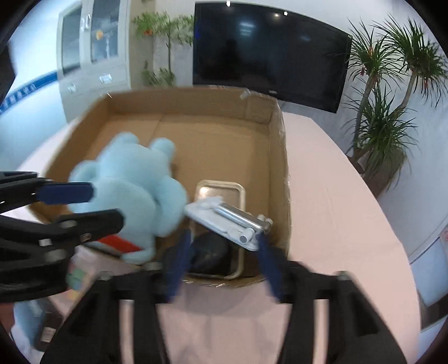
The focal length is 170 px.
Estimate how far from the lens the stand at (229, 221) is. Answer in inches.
About 8.1in.

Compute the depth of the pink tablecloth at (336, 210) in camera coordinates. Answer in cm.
About 31.8cm from the camera.

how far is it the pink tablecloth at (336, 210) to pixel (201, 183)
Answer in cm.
They're about 29.4cm apart.

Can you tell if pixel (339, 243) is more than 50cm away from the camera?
No

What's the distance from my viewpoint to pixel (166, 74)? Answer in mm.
The camera is 1098mm from pixel (166, 74).

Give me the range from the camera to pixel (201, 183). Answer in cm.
It's roughly 28.4cm from the lens.

